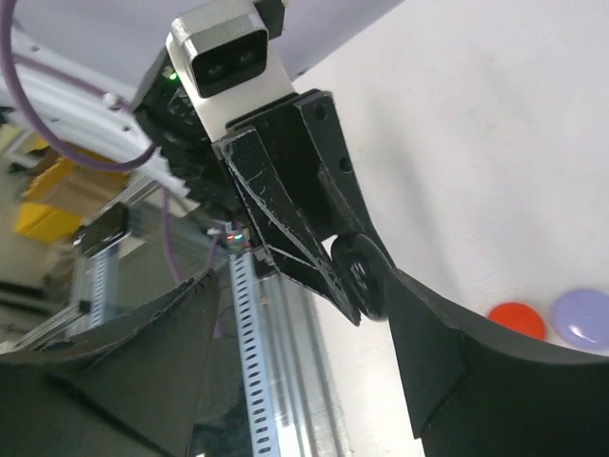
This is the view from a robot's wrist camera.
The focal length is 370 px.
How far sideways must you move the gripper to be aligned with the purple disc near column 582, row 319?
Estimate: 22.4 cm to the right.
With 8 cm more along my pointing direction, would I still be short of the purple disc near column 582, row 319? Answer yes or no.
No.
